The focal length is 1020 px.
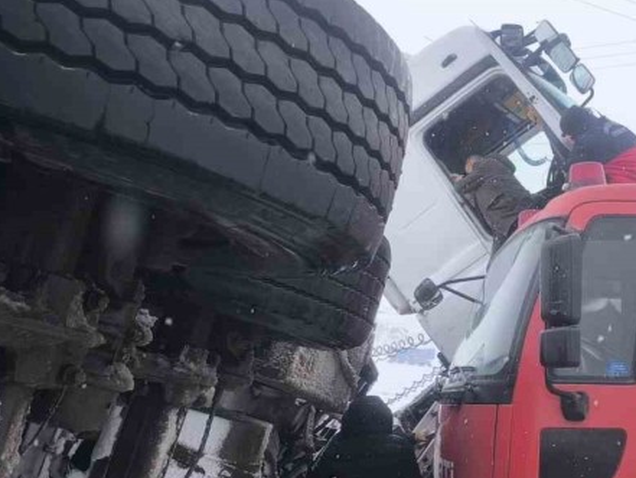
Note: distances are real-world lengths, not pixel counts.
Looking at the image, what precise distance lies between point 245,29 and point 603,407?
2171 millimetres

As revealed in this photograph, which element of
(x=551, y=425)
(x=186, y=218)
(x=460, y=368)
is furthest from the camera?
(x=460, y=368)

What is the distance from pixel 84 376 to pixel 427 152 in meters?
5.06

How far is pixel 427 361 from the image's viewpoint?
11.8m

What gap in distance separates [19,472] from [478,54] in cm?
505

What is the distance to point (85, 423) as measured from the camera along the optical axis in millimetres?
2095

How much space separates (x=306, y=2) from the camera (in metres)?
1.58

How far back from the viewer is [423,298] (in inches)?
172

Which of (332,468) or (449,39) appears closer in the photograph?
(332,468)

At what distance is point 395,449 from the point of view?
4407 mm

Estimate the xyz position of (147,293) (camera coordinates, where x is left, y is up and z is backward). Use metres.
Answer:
(0.42, -0.14, -2.67)

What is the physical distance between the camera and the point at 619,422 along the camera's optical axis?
3.20m

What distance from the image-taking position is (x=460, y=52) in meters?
6.90

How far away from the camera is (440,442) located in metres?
4.24

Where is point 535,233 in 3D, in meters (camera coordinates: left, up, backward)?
(-0.79, 0.02, -3.65)

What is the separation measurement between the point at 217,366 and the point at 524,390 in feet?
3.36

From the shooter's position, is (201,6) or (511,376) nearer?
(201,6)

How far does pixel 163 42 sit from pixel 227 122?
14 centimetres

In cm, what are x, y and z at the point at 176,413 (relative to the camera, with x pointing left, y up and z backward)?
(33, -42, -255)

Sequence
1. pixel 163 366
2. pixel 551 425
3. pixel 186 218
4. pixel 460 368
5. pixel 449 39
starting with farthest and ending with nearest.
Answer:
pixel 449 39 → pixel 460 368 → pixel 551 425 → pixel 163 366 → pixel 186 218

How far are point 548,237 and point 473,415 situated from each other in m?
0.71

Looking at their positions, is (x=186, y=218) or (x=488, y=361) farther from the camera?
(x=488, y=361)

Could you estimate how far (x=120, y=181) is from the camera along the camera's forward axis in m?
1.55
